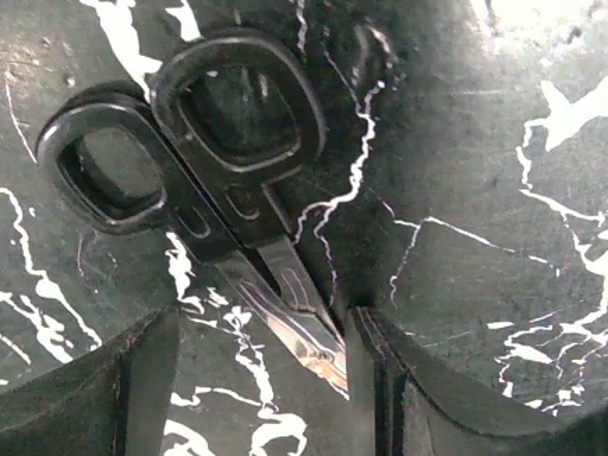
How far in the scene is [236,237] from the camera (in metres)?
0.131

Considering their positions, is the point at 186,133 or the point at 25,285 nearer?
the point at 186,133

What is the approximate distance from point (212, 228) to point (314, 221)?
2.4 centimetres

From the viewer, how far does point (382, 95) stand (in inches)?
4.28

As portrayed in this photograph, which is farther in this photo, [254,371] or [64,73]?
[254,371]

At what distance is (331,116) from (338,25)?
18 mm

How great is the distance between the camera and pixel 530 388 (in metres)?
0.167

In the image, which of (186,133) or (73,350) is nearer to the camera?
(186,133)

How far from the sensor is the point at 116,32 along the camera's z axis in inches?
4.06

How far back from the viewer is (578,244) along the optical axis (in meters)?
0.130

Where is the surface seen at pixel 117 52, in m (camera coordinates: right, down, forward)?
(-0.036, -0.034, 0.105)

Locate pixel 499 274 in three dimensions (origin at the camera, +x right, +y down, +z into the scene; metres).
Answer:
(0.049, 0.012, 0.137)

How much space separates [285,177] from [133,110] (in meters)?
0.035

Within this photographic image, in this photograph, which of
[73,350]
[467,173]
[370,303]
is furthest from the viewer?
[73,350]

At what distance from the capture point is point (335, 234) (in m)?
0.132

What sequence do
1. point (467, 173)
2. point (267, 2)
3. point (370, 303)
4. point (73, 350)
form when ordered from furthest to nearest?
point (73, 350), point (370, 303), point (467, 173), point (267, 2)

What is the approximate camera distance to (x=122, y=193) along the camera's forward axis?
0.417ft

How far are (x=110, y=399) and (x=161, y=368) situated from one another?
0.125 feet

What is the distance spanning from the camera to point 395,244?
133 mm

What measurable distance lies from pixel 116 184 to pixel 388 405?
78mm

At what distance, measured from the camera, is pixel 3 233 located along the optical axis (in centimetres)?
13.7

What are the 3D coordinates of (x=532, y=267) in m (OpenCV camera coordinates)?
(0.056, 0.010, 0.135)

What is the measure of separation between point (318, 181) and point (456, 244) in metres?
0.037
